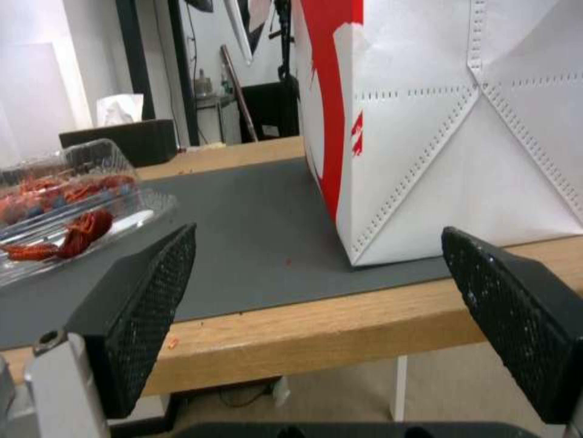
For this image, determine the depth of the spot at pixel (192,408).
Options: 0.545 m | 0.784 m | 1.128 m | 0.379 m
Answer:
1.128 m
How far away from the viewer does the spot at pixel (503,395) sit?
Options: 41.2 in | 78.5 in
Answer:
41.2 in
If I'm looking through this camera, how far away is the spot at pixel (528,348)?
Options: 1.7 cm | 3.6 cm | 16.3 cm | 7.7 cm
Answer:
7.7 cm
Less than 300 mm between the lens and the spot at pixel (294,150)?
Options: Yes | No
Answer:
No
